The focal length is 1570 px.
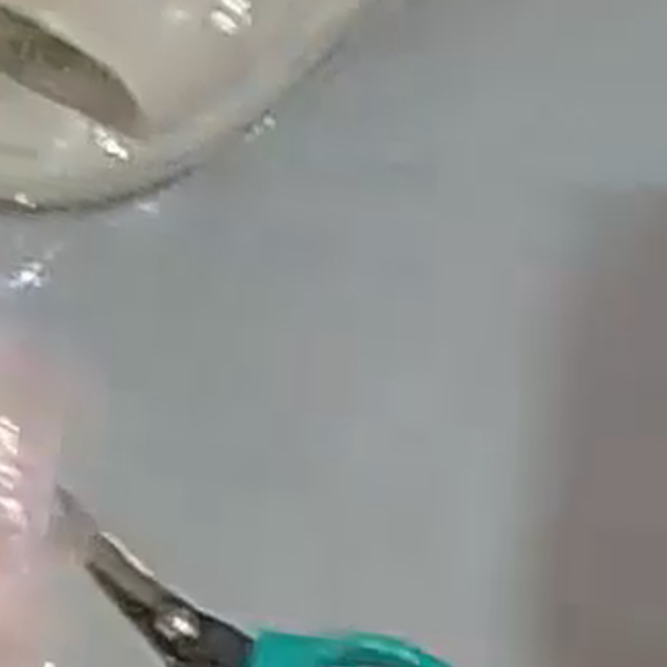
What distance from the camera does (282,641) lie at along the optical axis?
41.4cm

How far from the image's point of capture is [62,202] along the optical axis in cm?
50.2

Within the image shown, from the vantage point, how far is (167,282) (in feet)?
1.647

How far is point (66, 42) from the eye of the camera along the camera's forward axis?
0.522 m

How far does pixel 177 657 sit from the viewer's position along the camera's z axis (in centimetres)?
41.4

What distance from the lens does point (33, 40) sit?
20.52 inches

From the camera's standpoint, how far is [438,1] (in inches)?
22.51

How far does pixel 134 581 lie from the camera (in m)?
0.425

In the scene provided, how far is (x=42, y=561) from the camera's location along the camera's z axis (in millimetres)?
410
